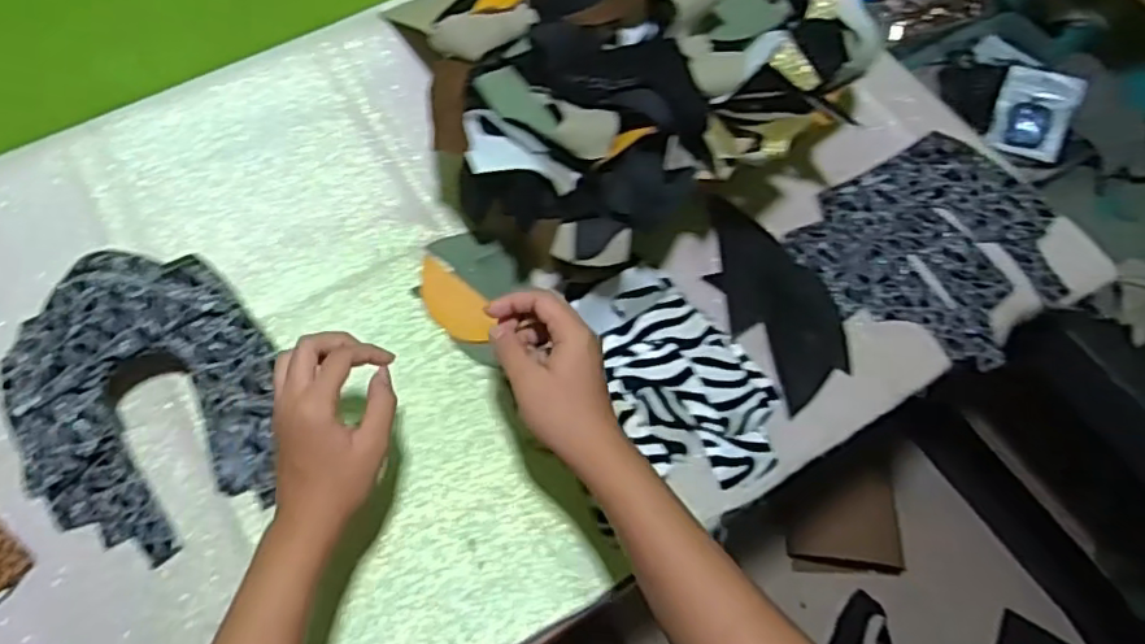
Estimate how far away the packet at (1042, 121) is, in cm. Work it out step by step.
Edges: (1049, 70), (1021, 158)
Real size ≈ 10.3 cm
Apparent size = √((1049 - 1021)² + (158 - 70)²) = 92 px
Focal length ≈ 740 px
Distance = focal length · real size / apparent size = 740 · 10.3 / 92 = 82.8 cm
